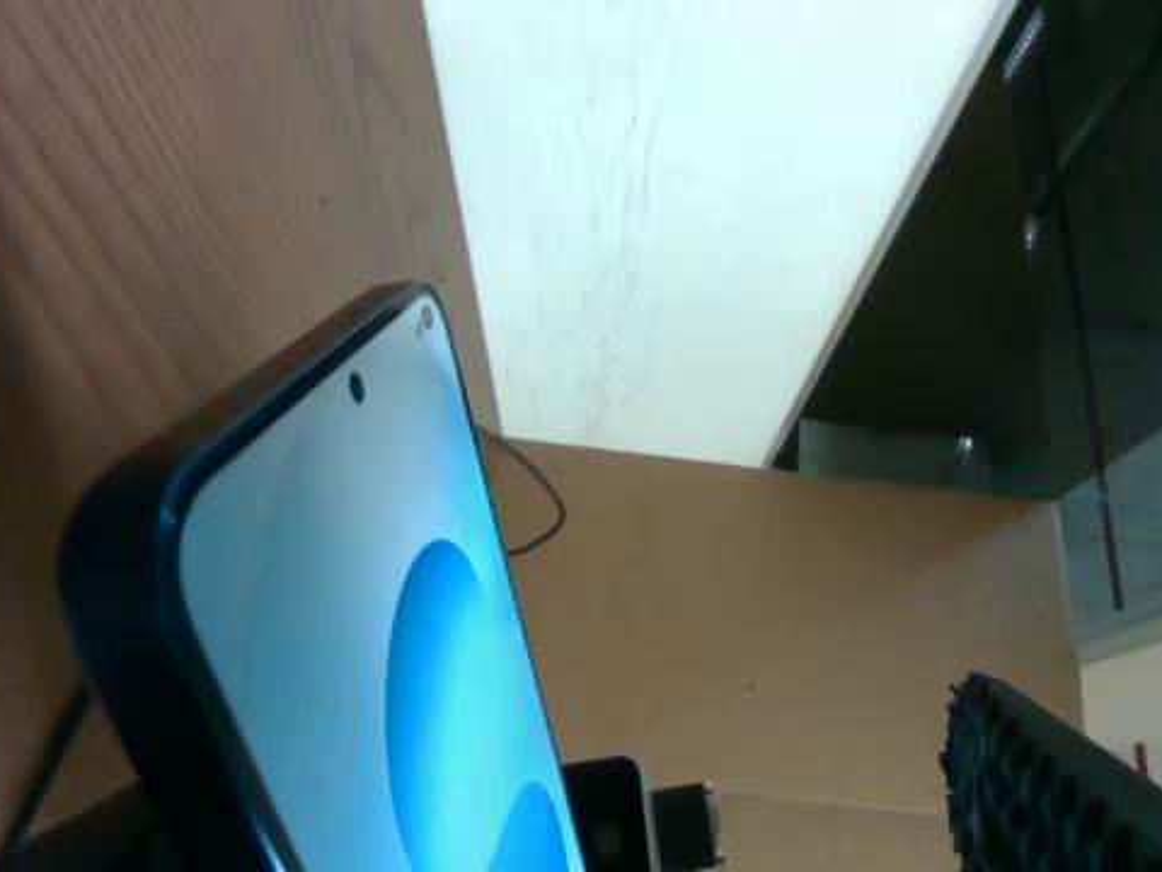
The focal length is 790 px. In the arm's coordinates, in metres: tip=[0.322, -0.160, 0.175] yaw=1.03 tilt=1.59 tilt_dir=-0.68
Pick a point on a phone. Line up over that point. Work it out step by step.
Phone: at (289, 601)
Going straight down, the gripper lands at: (422, 690)
Error right in the picture ≈ 0.027 m, after correcting for the viewing angle (in raw pixels, the point is left of the landing spot)
Error up in the picture ≈ 0.013 m
Picture right, in the arm's axes = (cos(yaw), sin(yaw)) = (cos(1.03), sin(1.03)) = (0.515, 0.857)
Picture up, in the arm's axes = (-sin(yaw), cos(yaw)) = (-0.857, 0.515)
Move = error right * picture right + error up * picture up = 0.027 * (0.515, 0.857) + 0.013 * (-0.857, 0.515) = (0.003, 0.030) m
Target = tip + move = (0.322, -0.160) + (0.003, 0.030) = (0.325, -0.130) m
Length of the move = sqrt(0.003^2 + 0.030^2) = 0.030 m
Lined up before the move (within 0.02 m)? 0.030 >= 0.02, so no
